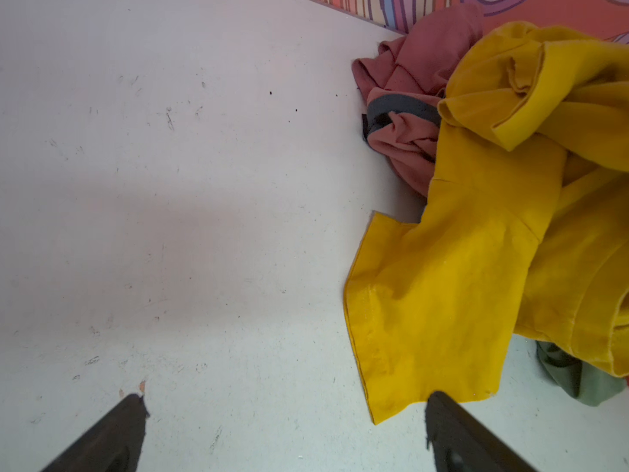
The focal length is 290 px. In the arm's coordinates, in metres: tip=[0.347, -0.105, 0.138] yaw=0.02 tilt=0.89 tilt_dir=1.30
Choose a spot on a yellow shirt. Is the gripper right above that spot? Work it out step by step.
Yellow shirt: pixel (496, 260)
Going straight down, the gripper lands at: (219, 389)
Error right in the image ≈ 0.181 m
Error up in the image ≈ 0.082 m
Image right, in the arm's axes = (cos(yaw), sin(yaw)) = (cos(0.02), sin(0.02)) = (1.000, 0.020)
Image up, in the arm's axes = (-sin(yaw), cos(yaw)) = (-0.020, 1.000)
Move = error right · image right + error up · image up = 0.181 · (1.000, 0.020) + 0.082 · (-0.020, 1.000) = (0.179, 0.086) m
Goal = tip + move = (0.347, -0.105) + (0.179, 0.086) = (0.526, -0.019) m
Distance to move = √(0.179² + 0.086²) = 0.199 m
Lined up (within 0.02 m)? 0.199 ≥ 0.02, so no
